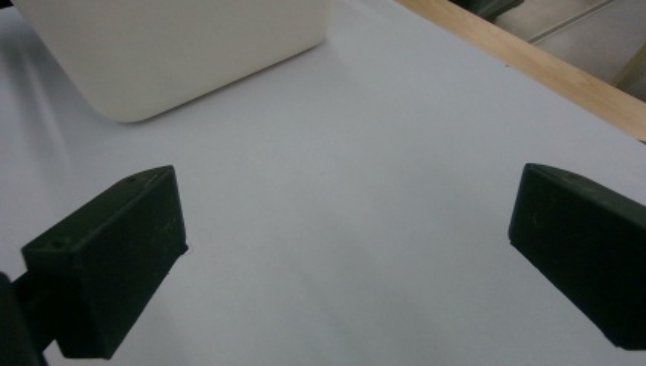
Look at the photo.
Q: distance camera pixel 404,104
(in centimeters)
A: around 31.1 cm
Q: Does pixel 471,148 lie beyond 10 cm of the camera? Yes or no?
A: yes
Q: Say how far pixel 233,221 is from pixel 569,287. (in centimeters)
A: around 19.6 cm
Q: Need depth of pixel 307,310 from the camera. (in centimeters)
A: around 19.8 cm
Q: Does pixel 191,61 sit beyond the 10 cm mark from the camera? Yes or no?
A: yes
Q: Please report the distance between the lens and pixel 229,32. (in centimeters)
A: around 27.0 cm
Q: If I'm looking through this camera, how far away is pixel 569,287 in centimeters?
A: around 7.5 cm
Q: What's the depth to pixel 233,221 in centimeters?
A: around 23.2 cm
